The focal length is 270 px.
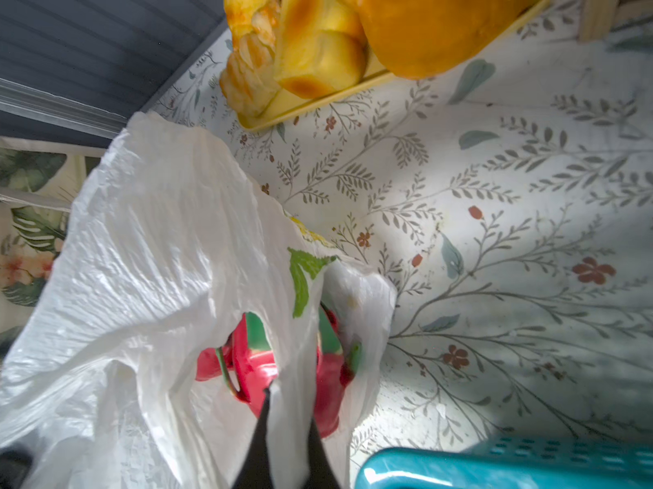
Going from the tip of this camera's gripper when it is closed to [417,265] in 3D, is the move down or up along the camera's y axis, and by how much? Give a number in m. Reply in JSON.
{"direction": "up", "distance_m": 0.034}

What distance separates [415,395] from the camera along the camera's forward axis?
228 millimetres

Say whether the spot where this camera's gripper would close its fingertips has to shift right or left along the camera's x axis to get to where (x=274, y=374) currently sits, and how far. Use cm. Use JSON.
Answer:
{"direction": "left", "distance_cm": 2.3}

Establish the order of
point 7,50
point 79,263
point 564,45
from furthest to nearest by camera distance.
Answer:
point 7,50 → point 564,45 → point 79,263

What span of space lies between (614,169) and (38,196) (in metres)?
0.475

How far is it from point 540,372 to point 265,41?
1.092 ft

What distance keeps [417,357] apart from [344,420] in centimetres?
7.6

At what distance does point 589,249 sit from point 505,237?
37 mm

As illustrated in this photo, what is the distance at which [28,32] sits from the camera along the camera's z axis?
0.371 meters

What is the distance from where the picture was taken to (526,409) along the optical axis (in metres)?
0.191

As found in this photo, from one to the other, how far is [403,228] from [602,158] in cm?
11.2

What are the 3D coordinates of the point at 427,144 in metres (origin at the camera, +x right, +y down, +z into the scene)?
(0.076, -0.073, 0.223)

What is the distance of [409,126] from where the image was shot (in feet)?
0.757

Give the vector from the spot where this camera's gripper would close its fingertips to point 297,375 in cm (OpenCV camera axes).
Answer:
(0.4, -0.6, 0.1)

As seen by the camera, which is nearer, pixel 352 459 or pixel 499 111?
pixel 499 111

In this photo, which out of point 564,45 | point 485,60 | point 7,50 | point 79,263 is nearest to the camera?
point 79,263

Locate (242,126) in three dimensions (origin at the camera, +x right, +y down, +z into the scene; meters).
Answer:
(-0.106, -0.139, 0.329)

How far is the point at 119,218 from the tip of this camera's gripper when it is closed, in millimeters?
107

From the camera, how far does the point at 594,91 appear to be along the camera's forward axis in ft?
0.573

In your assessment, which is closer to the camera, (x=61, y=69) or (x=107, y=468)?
(x=107, y=468)

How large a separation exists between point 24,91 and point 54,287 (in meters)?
0.693

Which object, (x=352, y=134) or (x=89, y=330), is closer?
(x=89, y=330)

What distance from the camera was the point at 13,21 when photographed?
35.0cm

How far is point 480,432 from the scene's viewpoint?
204 mm

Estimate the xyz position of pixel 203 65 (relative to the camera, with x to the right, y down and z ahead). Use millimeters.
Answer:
(-197, -267, 408)

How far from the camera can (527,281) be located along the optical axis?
19.1 cm

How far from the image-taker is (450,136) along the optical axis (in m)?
0.214
